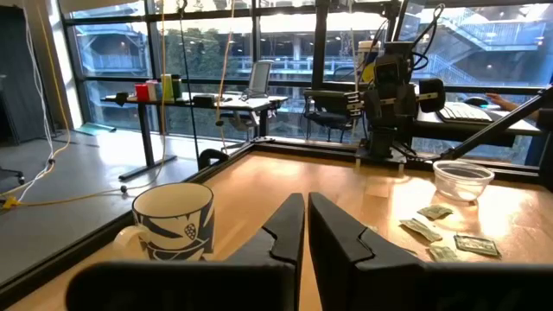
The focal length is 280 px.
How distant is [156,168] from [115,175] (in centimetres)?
42.3

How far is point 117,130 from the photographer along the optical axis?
14.852ft

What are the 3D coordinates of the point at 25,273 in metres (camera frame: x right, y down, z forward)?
(-0.296, 0.135, 0.323)

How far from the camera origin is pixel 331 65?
9.577 feet

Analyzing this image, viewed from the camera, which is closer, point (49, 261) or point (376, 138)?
point (49, 261)

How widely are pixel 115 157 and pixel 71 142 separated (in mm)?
1206

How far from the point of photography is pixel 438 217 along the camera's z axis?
48.3 centimetres

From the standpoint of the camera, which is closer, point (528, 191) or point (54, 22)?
point (528, 191)

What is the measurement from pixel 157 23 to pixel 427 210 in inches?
151.22

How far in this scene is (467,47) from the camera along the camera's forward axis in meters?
2.54

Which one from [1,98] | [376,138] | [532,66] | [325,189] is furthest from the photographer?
[1,98]

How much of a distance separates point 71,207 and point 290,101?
7.681 feet

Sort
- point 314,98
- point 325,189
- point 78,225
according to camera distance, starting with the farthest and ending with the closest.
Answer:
point 78,225 → point 314,98 → point 325,189

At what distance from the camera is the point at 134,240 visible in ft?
0.89

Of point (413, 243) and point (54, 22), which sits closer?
point (413, 243)

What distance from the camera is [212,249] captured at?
0.33 m

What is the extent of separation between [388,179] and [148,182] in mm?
2693

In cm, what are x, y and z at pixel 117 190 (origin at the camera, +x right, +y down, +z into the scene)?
(-155.6, 31.4, 266.9)

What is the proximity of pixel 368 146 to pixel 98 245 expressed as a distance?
66.2 cm

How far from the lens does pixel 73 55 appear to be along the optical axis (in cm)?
397.1

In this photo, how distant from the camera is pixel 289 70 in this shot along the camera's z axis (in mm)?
3100

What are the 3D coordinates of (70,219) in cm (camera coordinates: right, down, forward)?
(-165.1, 49.1, 218.8)

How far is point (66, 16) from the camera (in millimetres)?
3825
